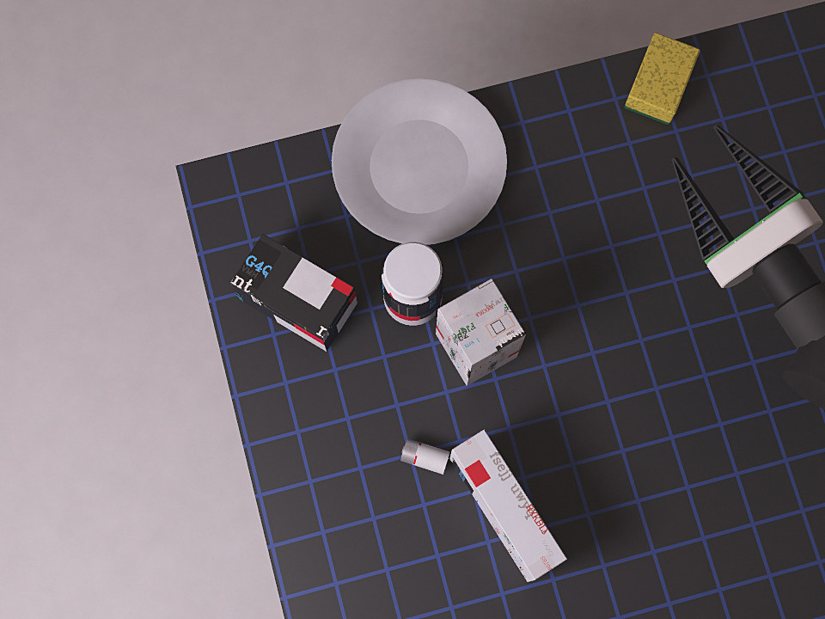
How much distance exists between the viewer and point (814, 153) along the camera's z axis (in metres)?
1.539

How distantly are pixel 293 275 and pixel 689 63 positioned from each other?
1.733 feet

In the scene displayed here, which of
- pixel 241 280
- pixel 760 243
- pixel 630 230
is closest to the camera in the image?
pixel 760 243

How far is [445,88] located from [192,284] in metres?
0.831

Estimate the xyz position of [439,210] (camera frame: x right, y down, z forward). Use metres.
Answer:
(0.032, -0.116, 1.519)

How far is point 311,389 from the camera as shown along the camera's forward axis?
1.476 m

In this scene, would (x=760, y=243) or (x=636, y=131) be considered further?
(x=636, y=131)

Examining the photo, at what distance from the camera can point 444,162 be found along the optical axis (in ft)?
5.028

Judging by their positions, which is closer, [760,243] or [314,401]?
[760,243]

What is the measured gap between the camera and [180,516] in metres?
2.135

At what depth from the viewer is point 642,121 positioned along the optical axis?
5.079 ft

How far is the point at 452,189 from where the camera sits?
60.03 inches

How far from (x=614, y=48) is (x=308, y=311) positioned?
44.06 inches

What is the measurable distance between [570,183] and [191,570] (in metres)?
0.981

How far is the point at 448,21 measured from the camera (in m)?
2.331

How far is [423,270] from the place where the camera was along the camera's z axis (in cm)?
137.3

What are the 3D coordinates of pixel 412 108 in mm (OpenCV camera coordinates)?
(-1, -237, 1542)
